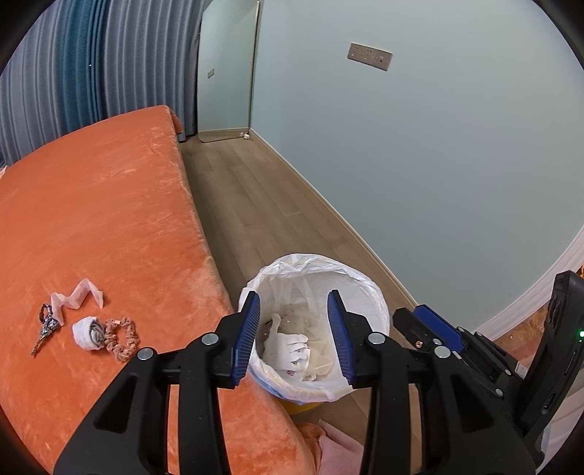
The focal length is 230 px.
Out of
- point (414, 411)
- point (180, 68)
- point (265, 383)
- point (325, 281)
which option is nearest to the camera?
point (265, 383)

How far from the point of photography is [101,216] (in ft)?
1.367

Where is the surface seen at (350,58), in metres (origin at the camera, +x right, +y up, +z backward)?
(0.282, 0.869, -0.812)

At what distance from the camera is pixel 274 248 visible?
109.4cm

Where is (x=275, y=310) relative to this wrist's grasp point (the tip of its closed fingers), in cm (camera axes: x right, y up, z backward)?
(-3.9, -12.6, -34.0)

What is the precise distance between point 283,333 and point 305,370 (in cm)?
10.2

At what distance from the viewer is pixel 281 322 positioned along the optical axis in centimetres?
48.6

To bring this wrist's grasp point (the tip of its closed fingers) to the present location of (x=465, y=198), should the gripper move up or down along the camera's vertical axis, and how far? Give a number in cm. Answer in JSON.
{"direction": "up", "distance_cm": 17.3}

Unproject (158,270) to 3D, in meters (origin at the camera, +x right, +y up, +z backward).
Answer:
(-0.251, -0.063, -0.364)

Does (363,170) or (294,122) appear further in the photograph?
(294,122)

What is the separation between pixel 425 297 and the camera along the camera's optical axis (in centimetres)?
87.6

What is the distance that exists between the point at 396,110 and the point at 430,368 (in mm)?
968

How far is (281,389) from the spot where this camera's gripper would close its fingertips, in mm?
204

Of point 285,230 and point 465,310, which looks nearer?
point 465,310

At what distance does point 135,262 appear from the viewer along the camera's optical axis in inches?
14.20

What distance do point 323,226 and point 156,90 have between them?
5.617 ft

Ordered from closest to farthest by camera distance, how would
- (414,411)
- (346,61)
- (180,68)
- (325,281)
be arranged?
(325,281)
(414,411)
(346,61)
(180,68)

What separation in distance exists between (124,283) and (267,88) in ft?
5.701

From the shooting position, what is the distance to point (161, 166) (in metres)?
0.591

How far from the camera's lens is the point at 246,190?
137.5 centimetres

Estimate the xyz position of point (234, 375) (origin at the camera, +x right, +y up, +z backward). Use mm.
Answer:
(-21, -50, -68)

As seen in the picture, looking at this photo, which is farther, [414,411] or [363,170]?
[363,170]

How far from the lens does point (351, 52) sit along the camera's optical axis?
0.792 metres

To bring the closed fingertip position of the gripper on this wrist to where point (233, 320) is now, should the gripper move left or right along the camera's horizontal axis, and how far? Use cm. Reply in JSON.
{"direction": "left", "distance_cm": 2.8}

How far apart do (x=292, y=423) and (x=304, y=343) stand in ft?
0.699

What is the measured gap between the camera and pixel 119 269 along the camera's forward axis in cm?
34.2

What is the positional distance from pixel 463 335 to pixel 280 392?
235 millimetres
